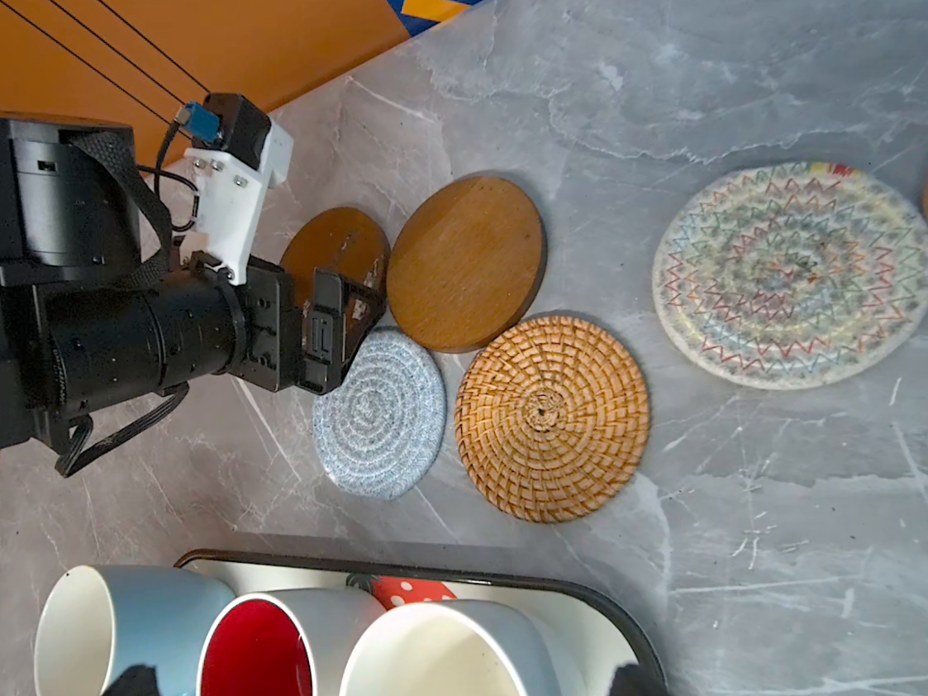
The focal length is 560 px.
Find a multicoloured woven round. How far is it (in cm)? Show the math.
Position in the image: (793, 274)
Edges: (778, 163), (813, 388)
Size in pixels = sqrt((813 - 778)^2 + (388 - 163)^2) = 228 px
True size: about 10.4 cm
Depth = focal length * true size / size in pixels = 560 * 10.4 / 228 = 25.5 cm
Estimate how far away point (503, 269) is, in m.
0.34
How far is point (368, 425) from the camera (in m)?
0.38
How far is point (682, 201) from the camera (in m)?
0.30
